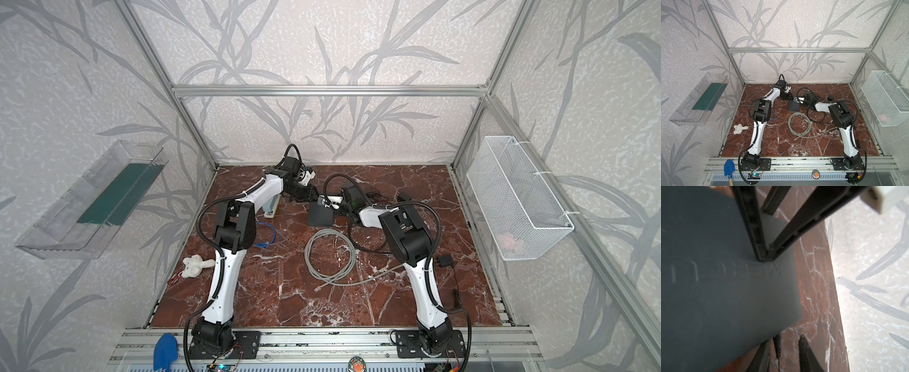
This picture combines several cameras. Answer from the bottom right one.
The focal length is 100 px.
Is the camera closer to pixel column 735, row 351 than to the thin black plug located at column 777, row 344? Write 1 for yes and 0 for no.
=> 1
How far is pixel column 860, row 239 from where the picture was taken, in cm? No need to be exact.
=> 26 centimeters
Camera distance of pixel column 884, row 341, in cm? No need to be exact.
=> 25 centimeters
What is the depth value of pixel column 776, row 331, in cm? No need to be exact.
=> 9 centimeters
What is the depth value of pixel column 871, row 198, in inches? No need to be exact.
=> 4 inches
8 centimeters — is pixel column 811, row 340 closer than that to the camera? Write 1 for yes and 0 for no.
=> 0
